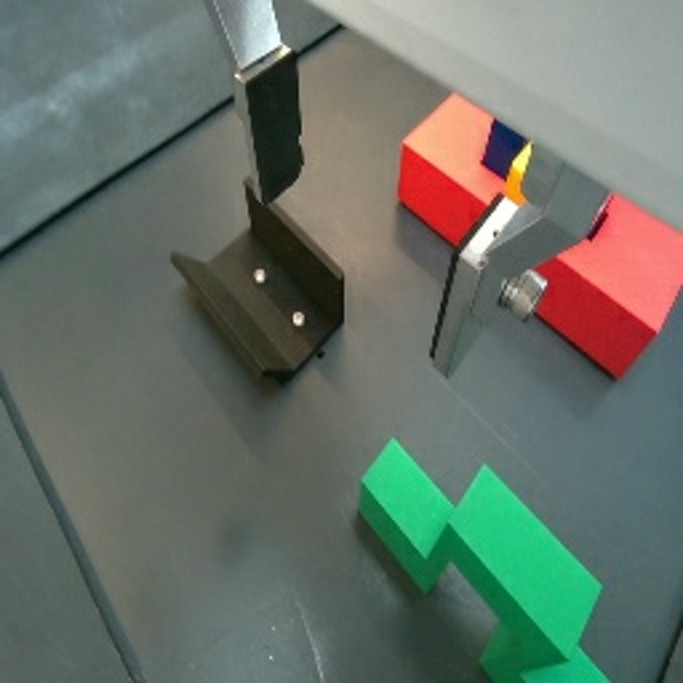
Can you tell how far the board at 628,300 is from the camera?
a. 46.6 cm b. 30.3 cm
b
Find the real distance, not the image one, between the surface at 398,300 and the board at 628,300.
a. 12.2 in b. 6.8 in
b
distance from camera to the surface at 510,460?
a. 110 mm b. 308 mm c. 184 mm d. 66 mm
b
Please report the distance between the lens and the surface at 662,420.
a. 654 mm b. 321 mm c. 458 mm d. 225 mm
b
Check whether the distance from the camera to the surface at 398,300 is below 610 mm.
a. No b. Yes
b
